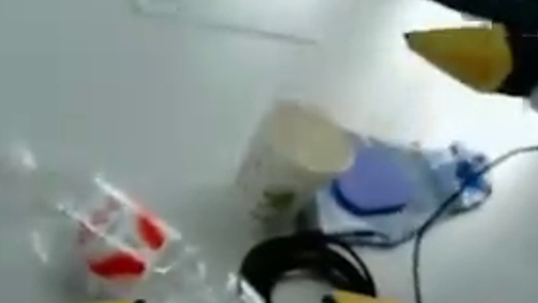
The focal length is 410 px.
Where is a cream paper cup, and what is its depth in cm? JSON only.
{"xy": [301, 151], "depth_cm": 27.1}
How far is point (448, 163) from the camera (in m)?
0.441
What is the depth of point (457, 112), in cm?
67.8
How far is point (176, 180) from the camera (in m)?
0.315
